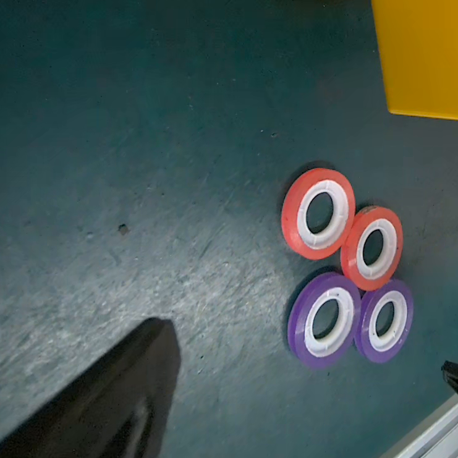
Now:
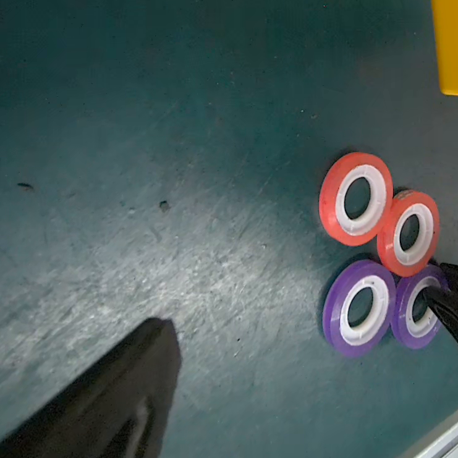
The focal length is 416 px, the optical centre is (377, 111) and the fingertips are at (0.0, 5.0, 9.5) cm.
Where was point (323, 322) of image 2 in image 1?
[288, 335]
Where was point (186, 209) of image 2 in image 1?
[145, 231]
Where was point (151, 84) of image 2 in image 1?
[108, 111]
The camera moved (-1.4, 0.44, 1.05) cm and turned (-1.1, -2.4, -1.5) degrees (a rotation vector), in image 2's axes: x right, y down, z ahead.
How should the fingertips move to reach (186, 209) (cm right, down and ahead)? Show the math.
Same point in image 1: (145, 231)
Lens distortion: small
Corrected for the turn = (145, 231) rotated by (1.1, 2.4, 1.5) degrees = (166, 214)
Parallax in x = 166 − 186 = -20 px
Pixels from centre = 166 − 377 = -211 px
Depth = (focal length × move right − pixels from centre × move ahead) ÷ parallax = (416 × (-1.4) − (-211) × 1.05) ÷ (-20) = (-582.4 − (-221.55)) ÷ (-20) = -360.85 ÷ (-20) = 18.0 cm
Right of the camera ≈ -8.3 cm
Down from the camera ≈ 4.0 cm
Offset = (right, down, depth) − fingertips = (-8.3, 4.0, 18.0) − (0.0, 5.0, 9.5) = (-8.3, -1.0, 8.5) cm
Would the fingertips close on that exact spot? no
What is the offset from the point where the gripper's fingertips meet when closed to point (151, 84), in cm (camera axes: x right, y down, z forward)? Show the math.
Same point in image 1: (108, 111)
Lens distortion: small
Corrected for the turn = (108, 111) rotated by (1.1, 2.4, 1.5) degrees = (132, 96)
Parallax in x = 132 − 151 = -19 px
Pixels from centre = 132 − 377 = -245 px
Depth = (focal length × move right − pixels from centre × move ahead) ÷ parallax = (416 × (-1.4) − (-245) × 1.05) ÷ (-19) = (-582.4 − (-257.25)) ÷ (-19) = -325.15 ÷ (-19) = 17.1 cm
Right of the camera = (x − centre x) × depth ÷ focal length = (151 − 377) × 17.1 ÷ 416 = -9.3 cm
Down from the camera = (y − centre y) × depth ÷ focal length = (84 − 111) × 17.1 ÷ 416 = -1.1 cm
Offset = (right, down, depth) − fingertips = (-9.3, -1.1, 17.1) − (0.0, 5.0, 9.5) = (-9.3, -6.1, 7.6) cm
Would the fingertips close on that exact spot? no
